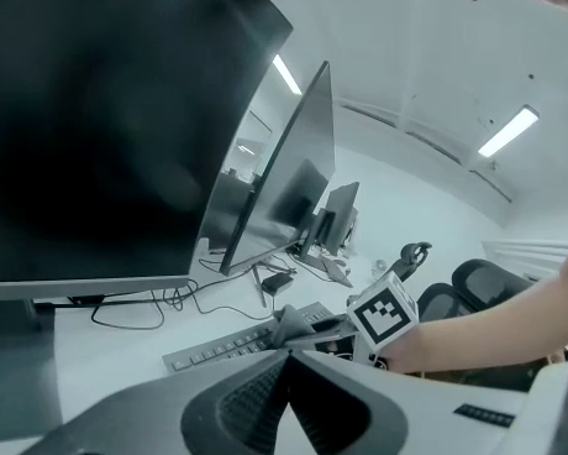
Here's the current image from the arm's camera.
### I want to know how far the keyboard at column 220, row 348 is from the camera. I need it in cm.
About 22.3 centimeters

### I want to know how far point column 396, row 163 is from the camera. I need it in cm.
About 331.6 centimeters

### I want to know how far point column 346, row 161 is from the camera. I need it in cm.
About 368.6 centimeters

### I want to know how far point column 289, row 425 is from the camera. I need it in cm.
About 16.6 centimeters

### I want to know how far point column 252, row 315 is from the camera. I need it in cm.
About 36.4 centimeters

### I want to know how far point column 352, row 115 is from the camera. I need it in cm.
About 374.3 centimeters

